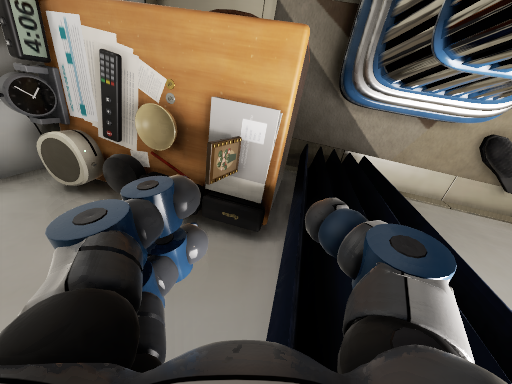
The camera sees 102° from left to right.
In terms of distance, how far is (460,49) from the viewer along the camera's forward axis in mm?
374

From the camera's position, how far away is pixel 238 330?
306mm

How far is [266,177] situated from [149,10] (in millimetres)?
386

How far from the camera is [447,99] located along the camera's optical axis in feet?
1.993

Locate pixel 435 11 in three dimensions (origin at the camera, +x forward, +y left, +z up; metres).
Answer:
(0.412, -0.355, 0.357)

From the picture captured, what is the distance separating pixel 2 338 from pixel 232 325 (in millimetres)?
324

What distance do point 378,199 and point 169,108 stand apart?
1.698 feet

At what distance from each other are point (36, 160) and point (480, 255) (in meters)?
1.317

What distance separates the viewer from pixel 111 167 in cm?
49.8

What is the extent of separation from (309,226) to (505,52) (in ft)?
1.604

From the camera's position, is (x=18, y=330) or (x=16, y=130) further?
(x=16, y=130)

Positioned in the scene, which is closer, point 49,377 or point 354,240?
point 49,377

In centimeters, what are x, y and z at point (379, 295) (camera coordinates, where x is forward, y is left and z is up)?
(5.8, -3.4, -2.9)

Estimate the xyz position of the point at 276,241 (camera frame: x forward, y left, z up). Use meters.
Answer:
(0.502, -0.049, -0.119)

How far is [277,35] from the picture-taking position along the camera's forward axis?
359 millimetres

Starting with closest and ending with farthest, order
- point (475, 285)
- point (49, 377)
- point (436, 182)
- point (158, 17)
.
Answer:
point (49, 377) → point (475, 285) → point (158, 17) → point (436, 182)

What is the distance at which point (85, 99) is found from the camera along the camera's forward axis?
0.497 m

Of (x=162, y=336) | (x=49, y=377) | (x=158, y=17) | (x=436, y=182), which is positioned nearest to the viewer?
(x=49, y=377)

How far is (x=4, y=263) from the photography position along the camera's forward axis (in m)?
0.340

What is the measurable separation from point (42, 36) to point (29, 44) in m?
0.034

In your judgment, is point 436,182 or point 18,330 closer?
point 18,330

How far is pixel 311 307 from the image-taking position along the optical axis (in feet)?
0.971

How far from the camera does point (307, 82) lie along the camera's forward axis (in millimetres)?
862
